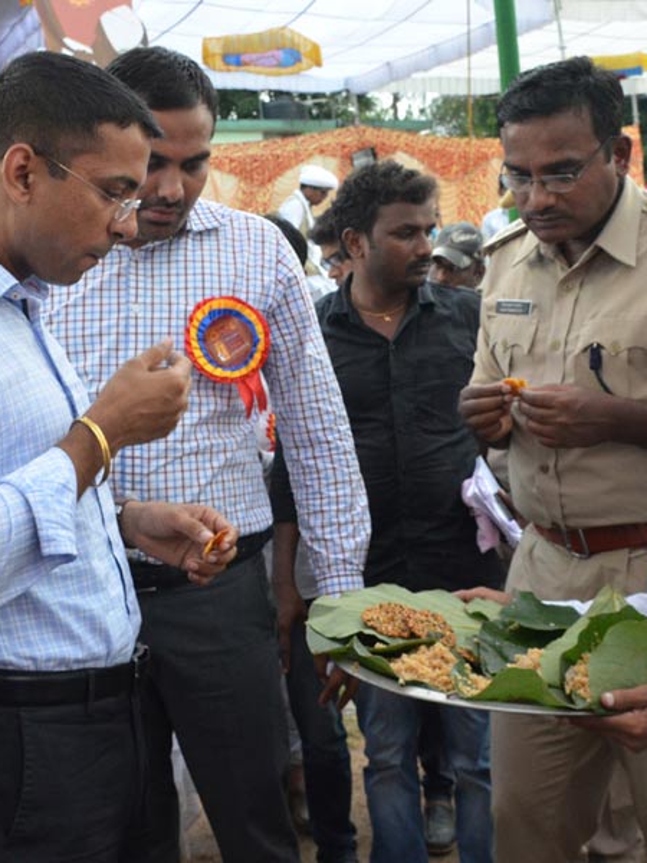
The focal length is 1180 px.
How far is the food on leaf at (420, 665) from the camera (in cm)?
232.6
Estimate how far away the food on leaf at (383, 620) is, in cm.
252.1
